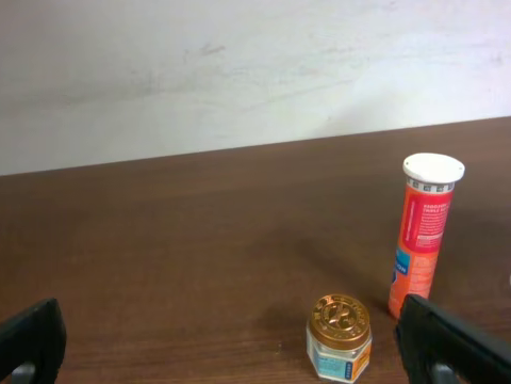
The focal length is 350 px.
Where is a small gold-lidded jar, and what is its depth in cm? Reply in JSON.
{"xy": [338, 324], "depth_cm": 22.3}
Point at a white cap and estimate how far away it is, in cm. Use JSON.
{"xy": [432, 169], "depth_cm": 21.9}
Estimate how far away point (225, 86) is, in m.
0.588
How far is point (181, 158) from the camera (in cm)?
63.1
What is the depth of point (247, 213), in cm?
44.4
